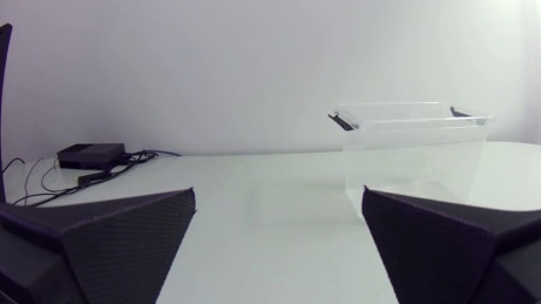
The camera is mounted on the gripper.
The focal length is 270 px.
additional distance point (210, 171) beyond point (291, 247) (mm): 306
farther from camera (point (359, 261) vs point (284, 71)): point (284, 71)
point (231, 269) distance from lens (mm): 335
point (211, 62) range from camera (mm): 741
